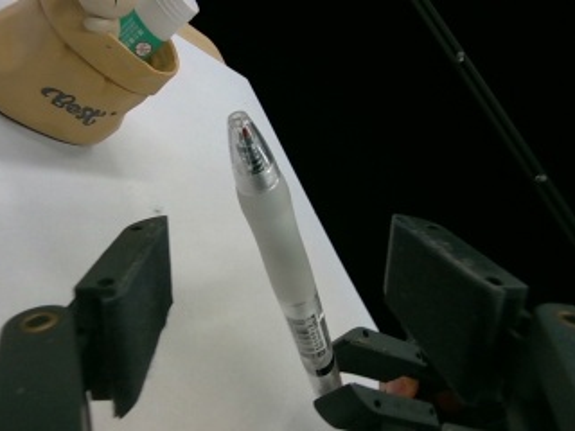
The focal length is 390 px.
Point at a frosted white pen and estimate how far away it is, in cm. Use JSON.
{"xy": [265, 196], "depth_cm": 8.4}
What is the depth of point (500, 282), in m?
0.073
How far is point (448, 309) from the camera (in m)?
0.083
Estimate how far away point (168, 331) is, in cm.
23.0
